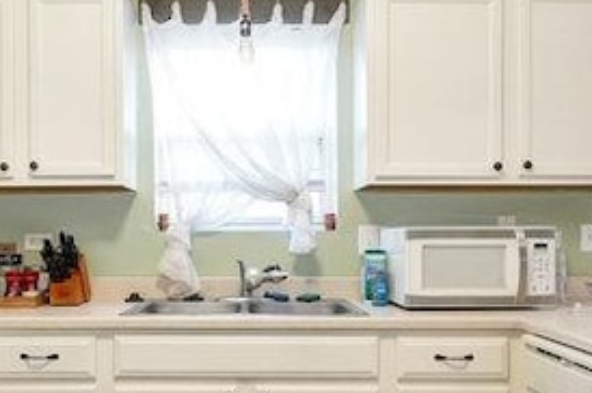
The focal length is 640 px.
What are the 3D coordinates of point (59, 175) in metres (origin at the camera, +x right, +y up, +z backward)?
(-0.92, 0.08, -2.42)

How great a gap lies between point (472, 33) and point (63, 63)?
1.58 metres

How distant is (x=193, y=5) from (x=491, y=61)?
127 centimetres

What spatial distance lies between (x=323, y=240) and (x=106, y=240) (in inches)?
37.4

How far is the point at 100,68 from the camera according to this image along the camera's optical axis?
248 centimetres

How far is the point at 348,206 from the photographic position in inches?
113

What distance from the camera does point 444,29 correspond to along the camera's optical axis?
259cm

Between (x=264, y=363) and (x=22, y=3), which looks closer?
(x=264, y=363)

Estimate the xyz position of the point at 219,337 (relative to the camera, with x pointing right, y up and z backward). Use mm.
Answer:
(-260, -476, -2088)

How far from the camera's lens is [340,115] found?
2.89 metres

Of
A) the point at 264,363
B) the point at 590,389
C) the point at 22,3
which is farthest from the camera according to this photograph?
the point at 22,3

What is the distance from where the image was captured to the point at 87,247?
2726mm

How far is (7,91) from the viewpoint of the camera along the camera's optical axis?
243 cm

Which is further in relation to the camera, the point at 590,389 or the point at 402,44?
the point at 402,44

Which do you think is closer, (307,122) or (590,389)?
(590,389)

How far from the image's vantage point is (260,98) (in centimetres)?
282

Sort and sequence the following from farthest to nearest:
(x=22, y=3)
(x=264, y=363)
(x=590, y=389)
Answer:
(x=22, y=3) → (x=264, y=363) → (x=590, y=389)

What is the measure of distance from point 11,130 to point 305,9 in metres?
1.33

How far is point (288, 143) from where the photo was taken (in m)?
2.81

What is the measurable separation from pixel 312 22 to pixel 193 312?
1354 millimetres

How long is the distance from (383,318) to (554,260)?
0.71 m

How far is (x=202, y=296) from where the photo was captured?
268 cm

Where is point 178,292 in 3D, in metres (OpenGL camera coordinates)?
(-0.50, -0.41, -2.64)
